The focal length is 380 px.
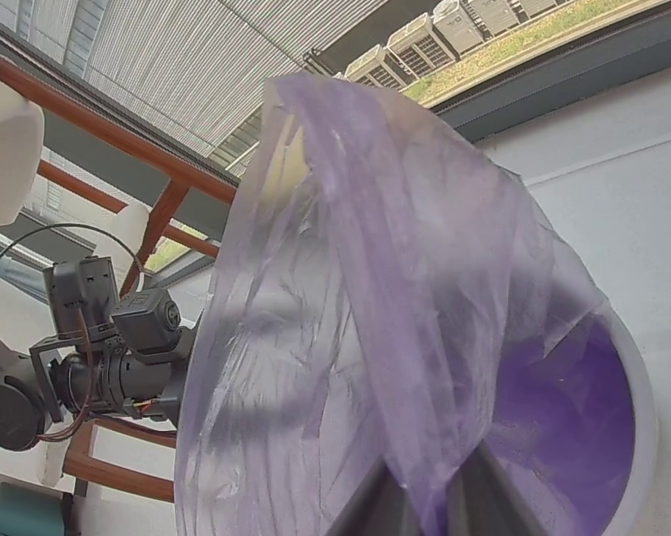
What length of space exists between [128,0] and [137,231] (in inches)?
20.86

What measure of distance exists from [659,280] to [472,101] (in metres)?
0.456

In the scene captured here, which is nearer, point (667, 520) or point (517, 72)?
point (667, 520)

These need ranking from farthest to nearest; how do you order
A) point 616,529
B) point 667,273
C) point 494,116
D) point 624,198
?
point 494,116
point 624,198
point 667,273
point 616,529

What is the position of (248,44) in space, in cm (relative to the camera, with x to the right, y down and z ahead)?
(-19.1, -42.9, 69.2)

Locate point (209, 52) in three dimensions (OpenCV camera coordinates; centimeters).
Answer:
(-28.1, -43.3, 72.9)

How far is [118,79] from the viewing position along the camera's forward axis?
0.854 metres

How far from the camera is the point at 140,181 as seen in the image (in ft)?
3.261

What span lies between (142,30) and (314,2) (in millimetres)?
400

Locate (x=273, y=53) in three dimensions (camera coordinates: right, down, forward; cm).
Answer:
(-14.0, -41.5, 69.9)

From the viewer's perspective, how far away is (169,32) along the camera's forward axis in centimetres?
70.0

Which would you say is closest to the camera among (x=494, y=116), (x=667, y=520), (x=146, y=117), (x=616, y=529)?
(x=616, y=529)

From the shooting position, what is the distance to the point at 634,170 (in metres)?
0.383

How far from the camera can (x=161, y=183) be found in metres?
1.012

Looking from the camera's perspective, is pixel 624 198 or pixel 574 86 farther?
pixel 574 86

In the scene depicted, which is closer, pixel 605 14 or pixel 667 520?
pixel 667 520

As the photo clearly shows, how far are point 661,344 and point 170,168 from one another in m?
0.634

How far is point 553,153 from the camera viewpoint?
501 mm

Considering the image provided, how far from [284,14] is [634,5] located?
597mm

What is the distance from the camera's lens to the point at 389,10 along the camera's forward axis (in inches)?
21.75

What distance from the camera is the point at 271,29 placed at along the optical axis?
648 millimetres

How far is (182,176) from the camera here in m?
0.513

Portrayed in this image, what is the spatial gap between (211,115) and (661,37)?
3.111 ft
